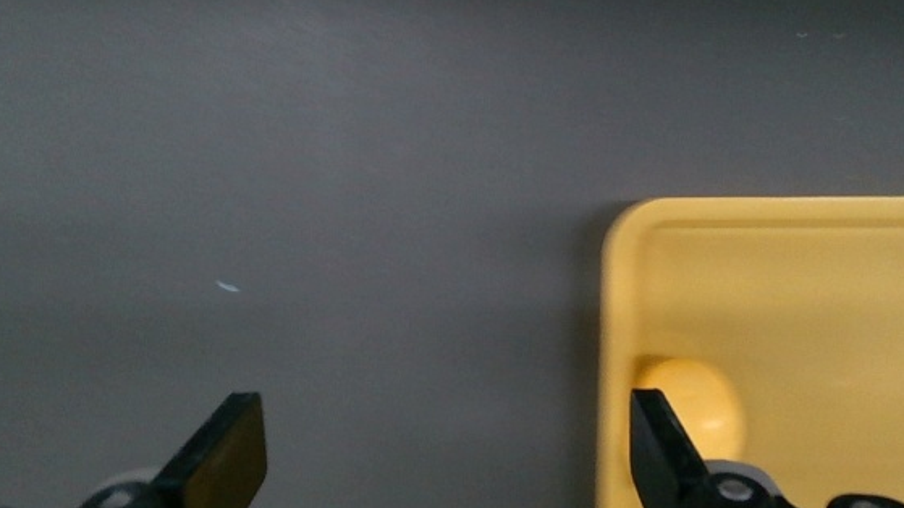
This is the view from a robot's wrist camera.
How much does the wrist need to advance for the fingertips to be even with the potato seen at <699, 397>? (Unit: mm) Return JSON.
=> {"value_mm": 219}
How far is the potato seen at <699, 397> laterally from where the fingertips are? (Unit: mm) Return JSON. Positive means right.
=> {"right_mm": 142}
